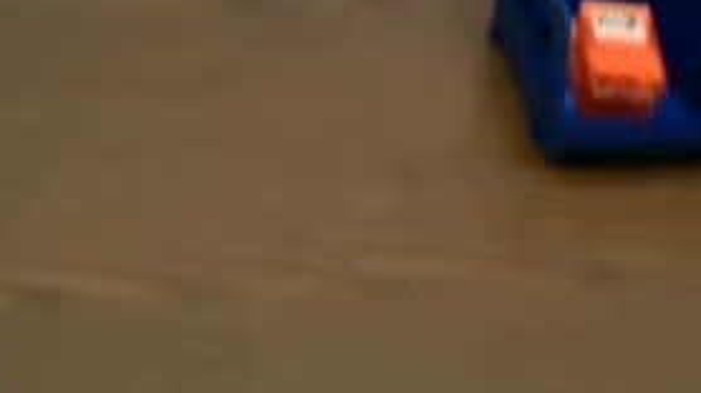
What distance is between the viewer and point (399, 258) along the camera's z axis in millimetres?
338

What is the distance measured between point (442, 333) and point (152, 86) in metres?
0.216

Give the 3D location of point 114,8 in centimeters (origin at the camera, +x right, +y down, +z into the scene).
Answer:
(-14.5, -11.6, 49.6)

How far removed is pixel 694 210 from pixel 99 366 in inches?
10.07

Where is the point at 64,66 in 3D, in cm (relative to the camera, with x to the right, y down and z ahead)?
(-15.6, -7.1, 44.4)

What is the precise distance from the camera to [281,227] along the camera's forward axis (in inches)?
13.81

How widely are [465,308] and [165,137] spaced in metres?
0.172

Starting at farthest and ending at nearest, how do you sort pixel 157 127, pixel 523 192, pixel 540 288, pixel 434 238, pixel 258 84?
pixel 258 84, pixel 157 127, pixel 523 192, pixel 434 238, pixel 540 288

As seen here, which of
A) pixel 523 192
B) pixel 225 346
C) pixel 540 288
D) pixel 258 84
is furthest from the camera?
pixel 258 84

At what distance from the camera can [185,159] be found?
1.263ft

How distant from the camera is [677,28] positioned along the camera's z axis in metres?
0.419

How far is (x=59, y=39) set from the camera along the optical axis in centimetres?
46.8

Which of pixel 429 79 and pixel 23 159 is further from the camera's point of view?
pixel 429 79

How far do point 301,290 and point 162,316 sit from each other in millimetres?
53

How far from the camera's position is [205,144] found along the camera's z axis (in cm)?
39.4

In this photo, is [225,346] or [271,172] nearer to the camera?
[225,346]

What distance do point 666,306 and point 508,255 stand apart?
0.064 metres

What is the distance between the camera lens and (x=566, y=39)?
0.355 meters

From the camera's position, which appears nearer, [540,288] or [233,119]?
[540,288]

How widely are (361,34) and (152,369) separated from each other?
0.825 ft

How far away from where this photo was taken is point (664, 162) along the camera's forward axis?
1.269 ft

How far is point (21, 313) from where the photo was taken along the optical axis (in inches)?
12.34

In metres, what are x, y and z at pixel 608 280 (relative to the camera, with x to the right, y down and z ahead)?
(0.103, 0.033, 0.330)
